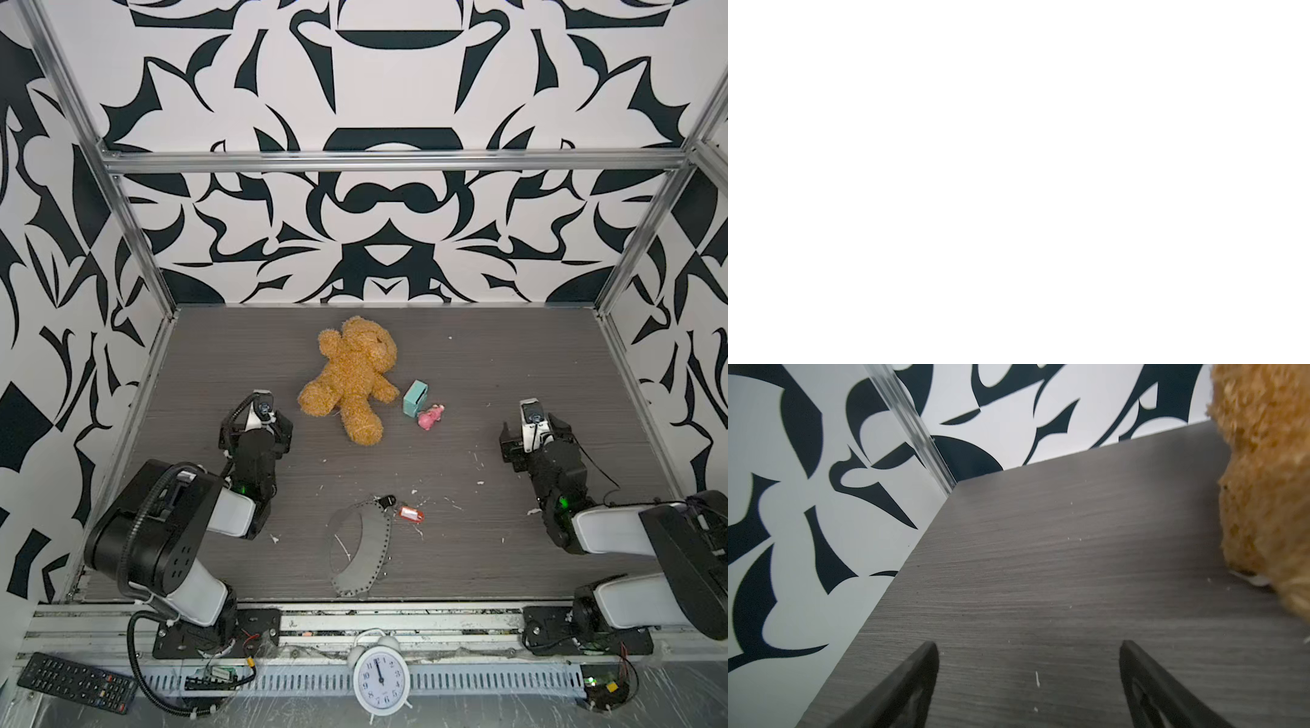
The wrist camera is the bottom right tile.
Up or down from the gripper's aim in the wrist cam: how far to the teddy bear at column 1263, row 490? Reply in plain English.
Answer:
Just 0.055 meters up.
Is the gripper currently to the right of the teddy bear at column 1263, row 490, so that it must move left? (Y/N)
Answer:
N
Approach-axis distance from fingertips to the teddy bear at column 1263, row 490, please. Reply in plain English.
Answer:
I'd say 0.063 meters.
